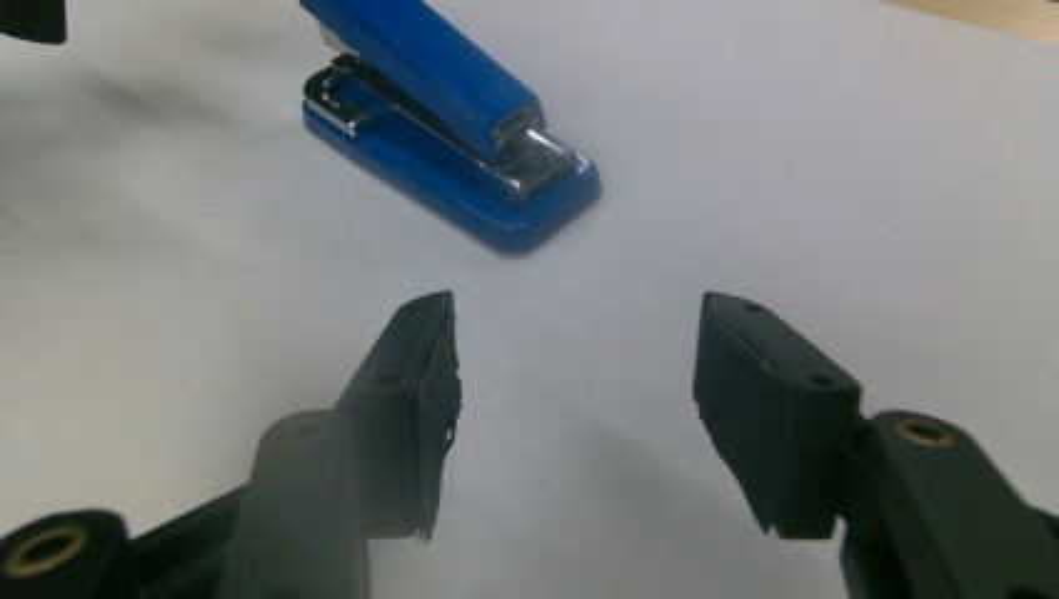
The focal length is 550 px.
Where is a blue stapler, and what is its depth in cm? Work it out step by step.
Location: (413, 106)
Edge pixels: (393, 181), (480, 51)
Size in the image = sqrt((480 - 393)**2 + (181 - 51)**2) = 156 px
True size ~ 5.5 cm
Depth = focal length * true size / size in the image = 550 * 5.5 / 156 = 19.4 cm
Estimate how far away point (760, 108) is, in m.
0.222
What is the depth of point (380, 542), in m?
0.127
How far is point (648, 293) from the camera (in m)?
0.167
